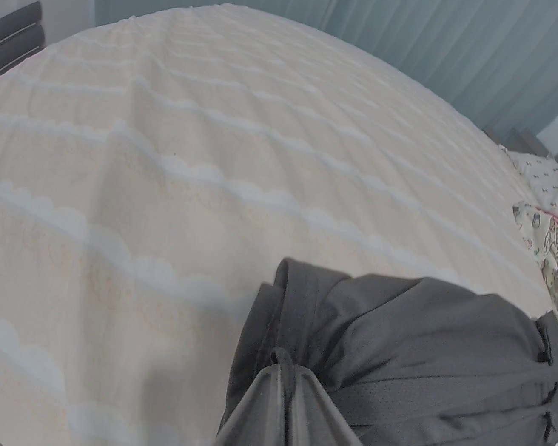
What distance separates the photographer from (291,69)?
0.333 meters

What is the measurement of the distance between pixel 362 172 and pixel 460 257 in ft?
0.465

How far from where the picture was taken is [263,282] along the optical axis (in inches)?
4.66

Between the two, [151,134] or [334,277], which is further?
[151,134]

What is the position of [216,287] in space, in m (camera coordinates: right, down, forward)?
(-0.034, 0.033, 0.111)

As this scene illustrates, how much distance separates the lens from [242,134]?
7.49 inches

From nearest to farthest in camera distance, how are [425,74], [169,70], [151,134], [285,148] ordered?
1. [151,134]
2. [285,148]
3. [169,70]
4. [425,74]

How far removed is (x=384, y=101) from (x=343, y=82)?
9.2 centimetres

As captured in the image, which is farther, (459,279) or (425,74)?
(425,74)

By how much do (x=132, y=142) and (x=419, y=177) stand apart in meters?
0.301

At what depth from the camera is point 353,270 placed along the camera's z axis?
0.467 feet

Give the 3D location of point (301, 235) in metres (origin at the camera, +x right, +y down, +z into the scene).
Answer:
(0.015, 0.008, 0.147)

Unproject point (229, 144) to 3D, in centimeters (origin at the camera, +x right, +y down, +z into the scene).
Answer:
(-4.0, -6.5, 17.8)

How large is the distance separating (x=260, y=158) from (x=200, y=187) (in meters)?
0.057

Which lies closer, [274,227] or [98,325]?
[98,325]

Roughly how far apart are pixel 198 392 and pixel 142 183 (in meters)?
0.124

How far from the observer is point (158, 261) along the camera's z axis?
0.360 ft

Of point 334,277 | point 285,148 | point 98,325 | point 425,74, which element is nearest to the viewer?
point 98,325

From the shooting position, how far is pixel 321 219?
16.0 cm

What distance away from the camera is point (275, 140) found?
0.198 metres

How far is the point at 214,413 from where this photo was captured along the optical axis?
2.93 inches

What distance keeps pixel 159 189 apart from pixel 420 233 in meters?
0.221

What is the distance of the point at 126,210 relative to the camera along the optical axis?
11.4cm
